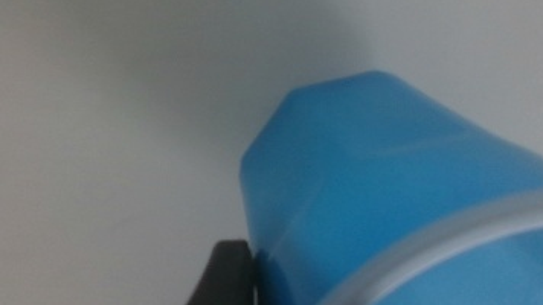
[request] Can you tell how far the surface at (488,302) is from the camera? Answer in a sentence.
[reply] Looking through the camera, the surface at (488,302) is about 6.3 inches away.
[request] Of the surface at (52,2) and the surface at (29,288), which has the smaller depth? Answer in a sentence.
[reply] Between the surface at (52,2) and the surface at (29,288), the one closer to the camera is the surface at (52,2).
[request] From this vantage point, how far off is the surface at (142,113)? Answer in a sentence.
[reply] By my estimate, the surface at (142,113) is 6.1 inches from the camera.
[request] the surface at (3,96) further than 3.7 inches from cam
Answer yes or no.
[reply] yes
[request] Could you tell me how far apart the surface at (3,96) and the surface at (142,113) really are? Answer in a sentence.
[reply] The direct distance between the surface at (3,96) and the surface at (142,113) works out to 1.2 inches.
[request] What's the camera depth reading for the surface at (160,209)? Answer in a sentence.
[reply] The distance between the lens and the surface at (160,209) is 6.4 inches.
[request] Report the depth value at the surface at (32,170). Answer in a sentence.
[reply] From the lens, the surface at (32,170) is about 6.1 inches away.
